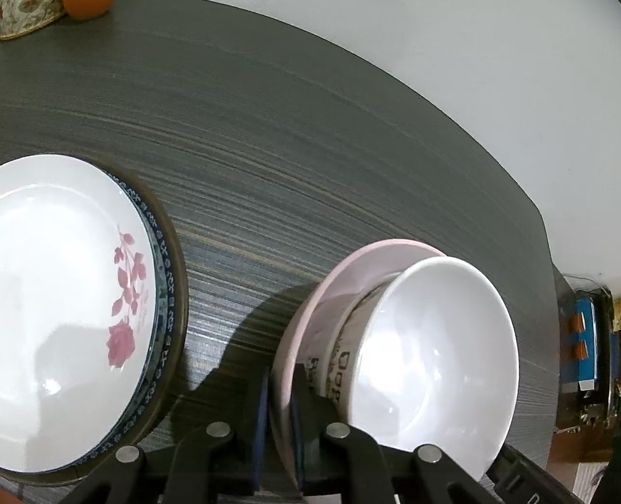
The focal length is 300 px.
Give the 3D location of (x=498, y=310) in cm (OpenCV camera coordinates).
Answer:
(9.7, 2.6, 12.7)

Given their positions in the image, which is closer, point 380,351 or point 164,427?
point 164,427

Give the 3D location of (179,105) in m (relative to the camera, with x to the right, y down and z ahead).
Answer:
(-0.092, -0.112, 0.183)

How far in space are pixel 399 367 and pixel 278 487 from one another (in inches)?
3.64

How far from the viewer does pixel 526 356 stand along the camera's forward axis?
0.831 feet

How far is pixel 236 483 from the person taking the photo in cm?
5.2

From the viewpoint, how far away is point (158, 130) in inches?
6.61

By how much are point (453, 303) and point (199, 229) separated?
14.0 centimetres

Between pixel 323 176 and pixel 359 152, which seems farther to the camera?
pixel 359 152

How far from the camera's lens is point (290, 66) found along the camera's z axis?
0.259 m

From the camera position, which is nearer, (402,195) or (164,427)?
(164,427)

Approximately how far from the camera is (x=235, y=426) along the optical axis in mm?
69

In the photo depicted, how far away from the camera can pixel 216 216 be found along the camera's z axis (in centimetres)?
16.1

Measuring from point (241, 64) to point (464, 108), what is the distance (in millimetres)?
333

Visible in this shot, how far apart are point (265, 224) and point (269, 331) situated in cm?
6.3

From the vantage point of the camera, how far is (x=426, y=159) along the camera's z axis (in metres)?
0.285

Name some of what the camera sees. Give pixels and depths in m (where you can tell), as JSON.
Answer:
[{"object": "blue-patterned plate", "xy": [164, 268]}, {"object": "plain white bowl", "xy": [429, 345], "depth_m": 0.146}, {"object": "shallow pink bowl", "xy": [318, 297]}, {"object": "dark striped table", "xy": [285, 129], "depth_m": 0.214}]

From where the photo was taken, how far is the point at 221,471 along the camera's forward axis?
0.054 metres
